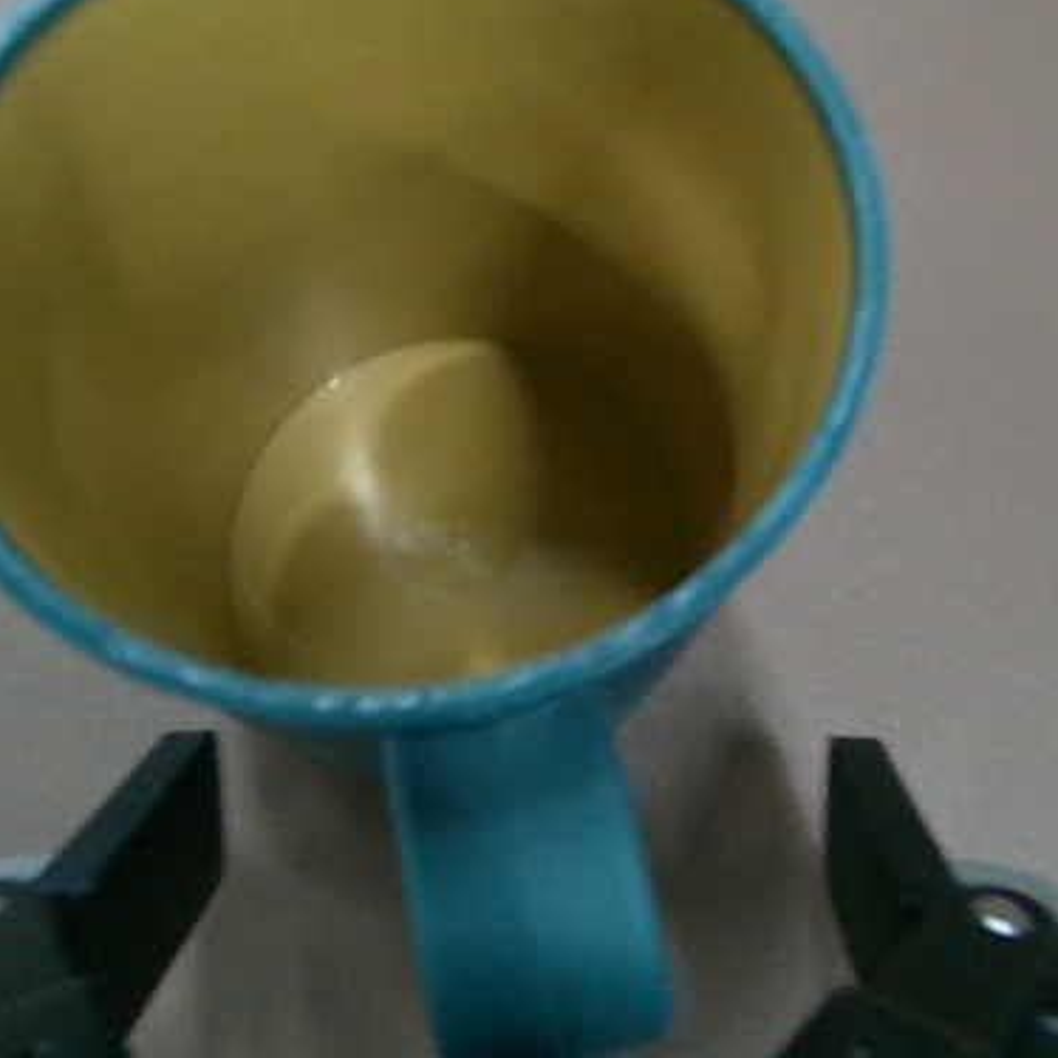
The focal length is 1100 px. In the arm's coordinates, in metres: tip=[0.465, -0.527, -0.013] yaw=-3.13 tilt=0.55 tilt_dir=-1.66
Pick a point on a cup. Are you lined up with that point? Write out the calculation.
Cup: pixel (530, 943)
Spot straight below the gripper: (522, 805)
Error right in the image ≈ 0.001 m
Error up in the image ≈ -0.018 m
Image right, in the arm's axes = (cos(yaw), sin(yaw)) = (cos(-3.13), sin(-3.13)) = (-1.000, -0.012)
Image up, in the arm's axes = (-sin(yaw), cos(yaw)) = (0.012, -1.000)
Move = error right × image right + error up × image up = 0.001 × (-1.000, -0.012) + (-0.018) × (0.012, -1.000) = (-0.001, 0.018) m
New position = tip + move = (0.465, -0.527) + (-0.001, 0.018) = (0.464, -0.509) m
Length of the move = √((-0.001)² + 0.018²) = 0.018 m
Lined up (within 0.02 m)? 0.018 < 0.02, so yes
